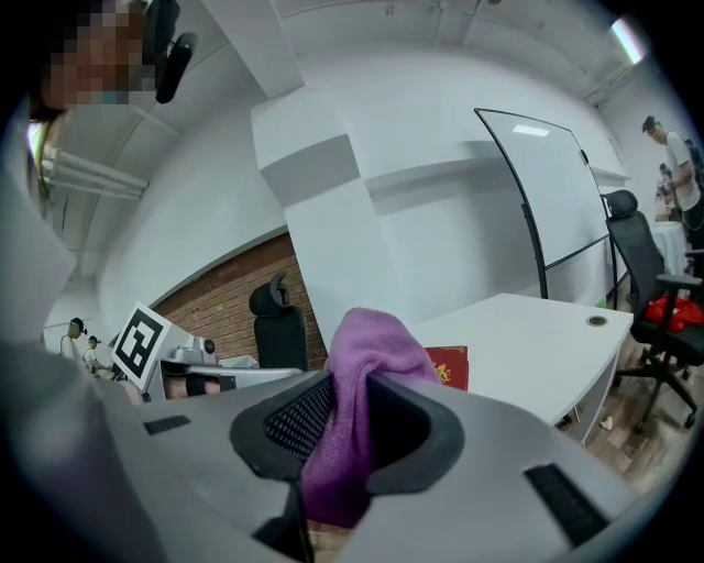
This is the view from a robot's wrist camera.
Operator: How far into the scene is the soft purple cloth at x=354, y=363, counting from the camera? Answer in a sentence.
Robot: The depth of the soft purple cloth at x=354, y=363 is 98 mm.
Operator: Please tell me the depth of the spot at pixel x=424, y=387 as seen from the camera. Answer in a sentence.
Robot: The camera is separated from the spot at pixel x=424, y=387 by 75 mm.
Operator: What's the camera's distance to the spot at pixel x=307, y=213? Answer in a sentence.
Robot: The spot at pixel x=307, y=213 has a depth from the camera of 719 mm.
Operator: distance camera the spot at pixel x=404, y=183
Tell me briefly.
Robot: The spot at pixel x=404, y=183 sits 817 mm from the camera.
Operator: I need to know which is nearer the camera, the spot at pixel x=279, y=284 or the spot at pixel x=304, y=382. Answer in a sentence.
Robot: The nearer to the camera, of the spot at pixel x=279, y=284 and the spot at pixel x=304, y=382, is the spot at pixel x=304, y=382.
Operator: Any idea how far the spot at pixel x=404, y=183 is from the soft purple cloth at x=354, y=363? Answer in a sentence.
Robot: The actual distance between the spot at pixel x=404, y=183 and the soft purple cloth at x=354, y=363 is close to 993 mm.
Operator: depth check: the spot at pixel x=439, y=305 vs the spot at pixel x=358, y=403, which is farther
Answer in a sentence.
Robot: Between the spot at pixel x=439, y=305 and the spot at pixel x=358, y=403, the more distant from the lens is the spot at pixel x=439, y=305.
